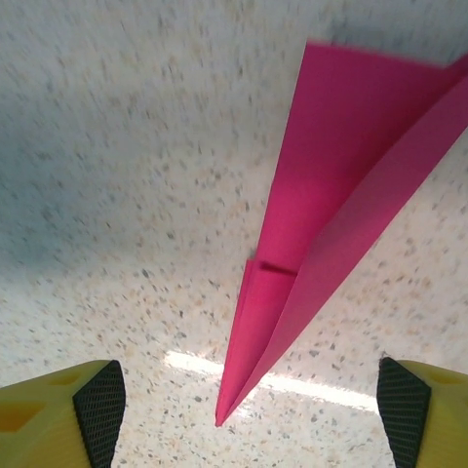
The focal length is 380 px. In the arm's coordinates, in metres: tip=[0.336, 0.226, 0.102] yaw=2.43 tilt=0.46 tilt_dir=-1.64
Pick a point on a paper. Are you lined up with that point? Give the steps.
Paper: pixel (375, 119)
Where the gripper would land: (302, 301)
Gap right in the picture ≈ 0.030 m
Gap up in the picture ≈ 0.076 m
Picture right, in the arm's axes = (cos(yaw), sin(yaw)) = (cos(2.43), sin(2.43)) = (-0.757, 0.653)
Picture up, in the arm's axes = (-sin(yaw), cos(yaw)) = (-0.653, -0.757)
Move = gap right · picture right + gap up · picture up = 0.030 · (-0.757, 0.653) + 0.076 · (-0.653, -0.757) = (-0.072, -0.038) m
New position = tip + move = (0.336, 0.226) + (-0.072, -0.038) = (0.264, 0.188) m
Distance to move = √((-0.072)² + (-0.038)²) = 0.081 m
Lined up (within 0.02 m)? 0.081 ≥ 0.02, so no
